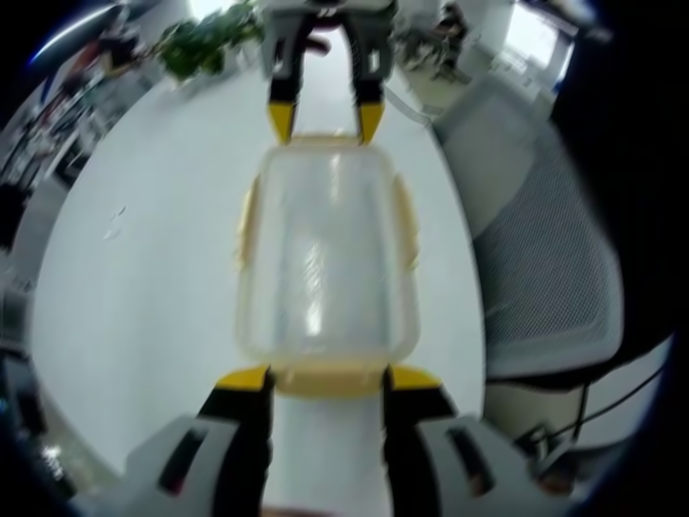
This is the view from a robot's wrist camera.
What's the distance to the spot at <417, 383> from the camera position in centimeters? 8.5 centimetres
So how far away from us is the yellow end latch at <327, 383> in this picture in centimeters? 10.3 centimetres
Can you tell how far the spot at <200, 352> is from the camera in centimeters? 20.8 centimetres
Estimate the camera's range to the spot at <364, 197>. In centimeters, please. 15.0 centimetres
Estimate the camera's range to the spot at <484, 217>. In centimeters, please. 28.1 centimetres
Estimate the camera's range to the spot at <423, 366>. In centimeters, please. 20.5 centimetres
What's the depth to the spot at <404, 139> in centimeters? 33.8 centimetres
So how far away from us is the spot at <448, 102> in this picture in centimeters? 181.2 centimetres
